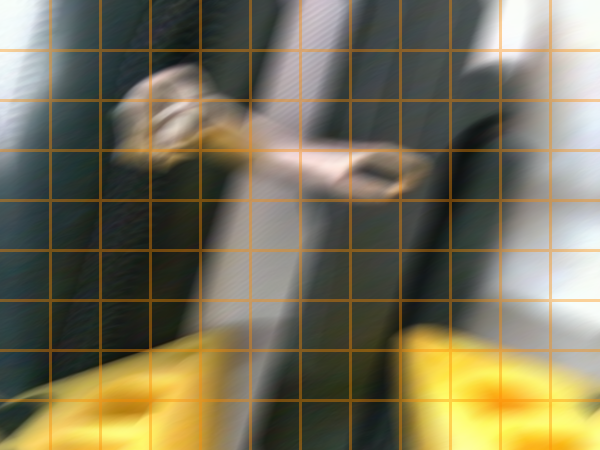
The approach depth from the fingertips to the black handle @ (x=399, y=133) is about 12 mm.
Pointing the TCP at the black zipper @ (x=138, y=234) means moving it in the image up.
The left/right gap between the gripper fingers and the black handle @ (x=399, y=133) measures 16 mm to the right.
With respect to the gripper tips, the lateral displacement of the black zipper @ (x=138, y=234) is 29 mm to the left.
